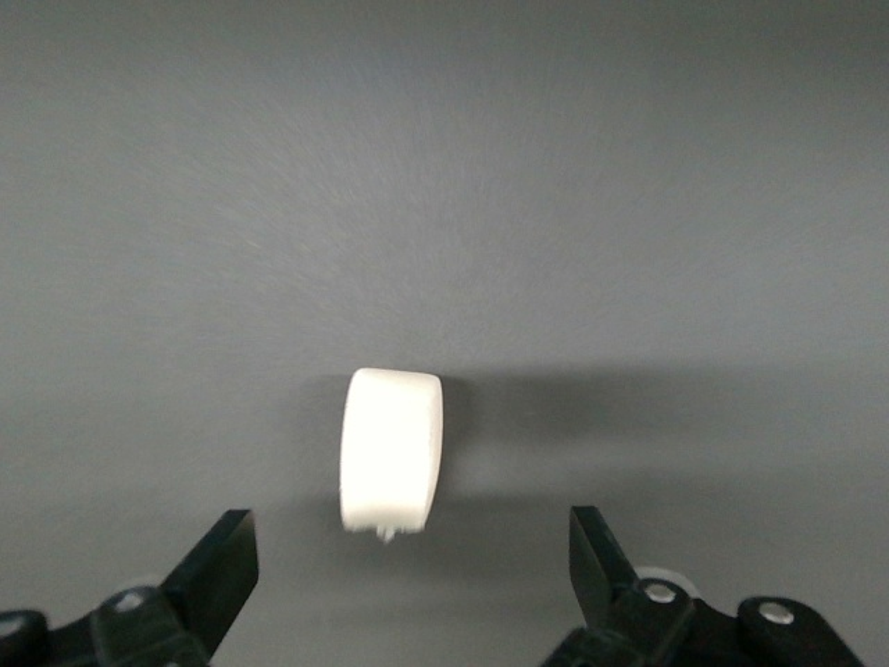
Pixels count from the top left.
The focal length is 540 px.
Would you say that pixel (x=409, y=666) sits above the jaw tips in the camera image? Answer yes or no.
no

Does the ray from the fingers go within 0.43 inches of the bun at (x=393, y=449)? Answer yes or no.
no

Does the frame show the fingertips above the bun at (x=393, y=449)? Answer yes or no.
no

